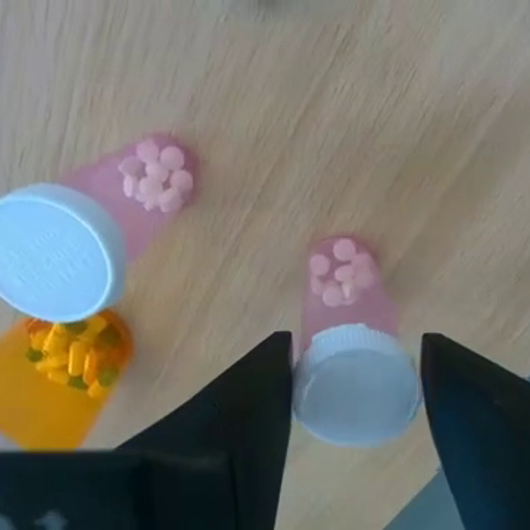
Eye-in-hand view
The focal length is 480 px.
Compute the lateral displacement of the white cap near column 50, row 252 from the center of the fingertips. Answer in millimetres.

Left: 58 millimetres

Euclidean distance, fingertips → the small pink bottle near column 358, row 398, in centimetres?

1.6 centimetres

